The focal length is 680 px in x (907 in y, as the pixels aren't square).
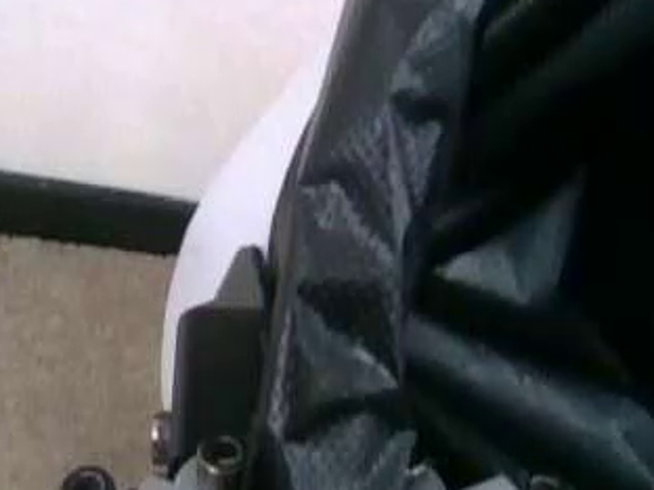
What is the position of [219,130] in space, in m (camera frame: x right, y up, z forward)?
(-0.091, 0.072, 0.570)

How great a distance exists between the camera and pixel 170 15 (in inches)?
19.23

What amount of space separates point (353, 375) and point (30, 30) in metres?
0.445

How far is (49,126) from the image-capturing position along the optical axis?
1.673 feet

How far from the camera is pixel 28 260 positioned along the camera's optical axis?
1.816ft

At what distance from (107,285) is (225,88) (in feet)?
0.556

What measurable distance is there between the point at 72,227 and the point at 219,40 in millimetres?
183

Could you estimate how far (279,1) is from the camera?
1.683ft

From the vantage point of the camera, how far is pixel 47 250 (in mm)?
569

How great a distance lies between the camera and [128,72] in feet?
1.661

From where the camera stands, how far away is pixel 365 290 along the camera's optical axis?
0.088m

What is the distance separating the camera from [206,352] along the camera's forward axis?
114mm

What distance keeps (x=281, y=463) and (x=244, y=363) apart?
1.25 inches

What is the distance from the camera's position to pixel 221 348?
0.375 feet

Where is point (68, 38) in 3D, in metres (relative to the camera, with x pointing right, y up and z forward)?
(-0.185, 0.112, 0.471)

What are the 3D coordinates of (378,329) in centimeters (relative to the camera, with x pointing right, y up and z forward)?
(0.6, -0.8, 8.9)
